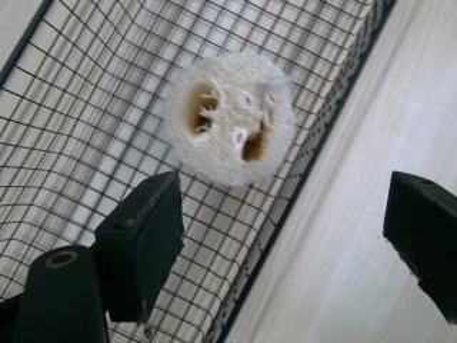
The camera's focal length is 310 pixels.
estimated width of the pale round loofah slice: 5.7 cm
